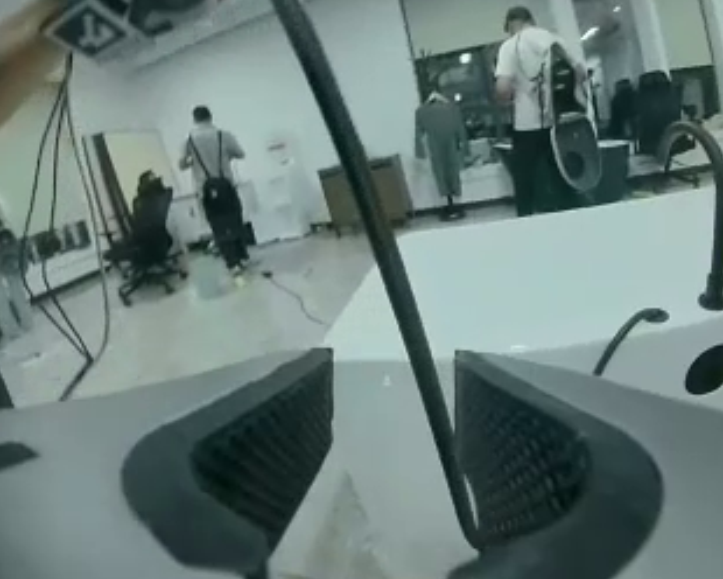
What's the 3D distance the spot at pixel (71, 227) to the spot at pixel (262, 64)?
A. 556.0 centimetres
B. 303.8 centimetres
B

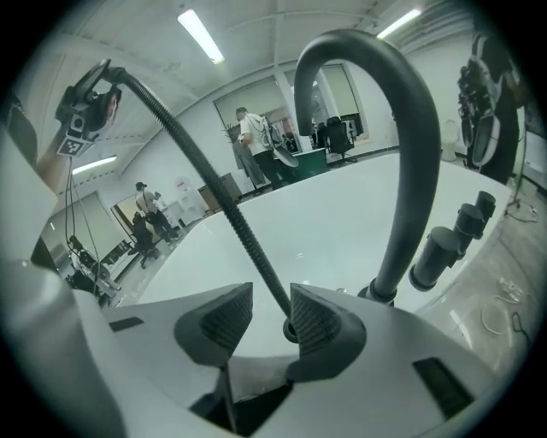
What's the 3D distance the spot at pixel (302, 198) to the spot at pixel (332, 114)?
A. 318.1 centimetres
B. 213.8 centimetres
A

